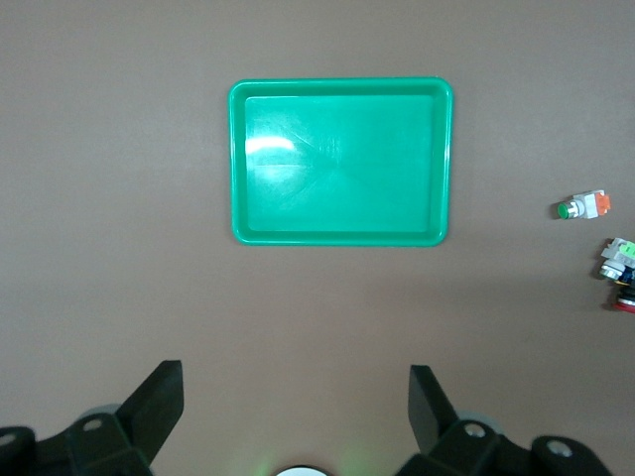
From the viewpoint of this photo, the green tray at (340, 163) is 24.0 inches away.
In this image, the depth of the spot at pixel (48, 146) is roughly 24.8 inches.
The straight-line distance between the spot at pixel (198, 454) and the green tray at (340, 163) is 23.0 inches.
